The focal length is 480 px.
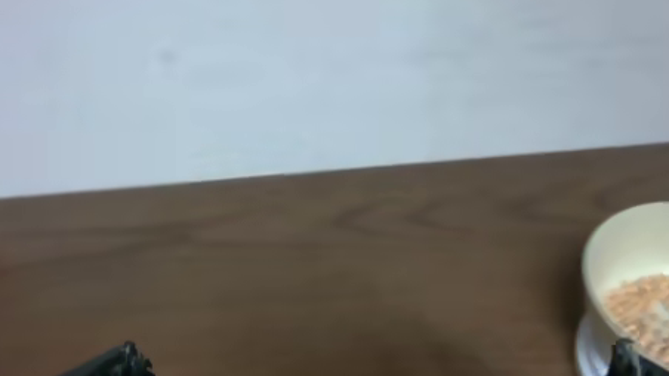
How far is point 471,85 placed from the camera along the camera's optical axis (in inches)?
21.65

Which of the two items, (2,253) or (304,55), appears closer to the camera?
(304,55)

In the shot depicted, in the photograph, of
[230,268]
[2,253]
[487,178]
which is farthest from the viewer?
[2,253]

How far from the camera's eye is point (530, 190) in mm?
541

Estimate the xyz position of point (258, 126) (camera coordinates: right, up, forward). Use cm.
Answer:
(-8.8, 7.2, 58.4)

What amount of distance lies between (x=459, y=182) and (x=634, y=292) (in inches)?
9.99

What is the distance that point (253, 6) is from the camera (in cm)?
50.4

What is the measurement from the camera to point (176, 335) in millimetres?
470

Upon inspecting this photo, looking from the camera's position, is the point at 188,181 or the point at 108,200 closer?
the point at 188,181

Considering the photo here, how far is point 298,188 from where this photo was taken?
62.7 centimetres

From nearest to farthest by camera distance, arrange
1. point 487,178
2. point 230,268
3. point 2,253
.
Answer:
point 230,268, point 487,178, point 2,253

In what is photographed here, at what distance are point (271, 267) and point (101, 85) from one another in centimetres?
27.3

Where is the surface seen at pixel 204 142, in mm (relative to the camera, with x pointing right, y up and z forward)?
(-153, 53, 597)

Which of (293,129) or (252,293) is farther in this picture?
(293,129)

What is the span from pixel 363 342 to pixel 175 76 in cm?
34.9

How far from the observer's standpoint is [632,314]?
0.337 metres

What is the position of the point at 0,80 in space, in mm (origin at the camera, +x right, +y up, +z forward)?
(-354, 114, 552)

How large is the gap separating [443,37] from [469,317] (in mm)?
296

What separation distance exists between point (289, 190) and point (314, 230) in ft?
0.299

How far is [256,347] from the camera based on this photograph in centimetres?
44.0

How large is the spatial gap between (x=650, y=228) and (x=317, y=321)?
0.298 metres

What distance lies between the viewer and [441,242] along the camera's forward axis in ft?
1.648

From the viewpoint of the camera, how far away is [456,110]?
569mm
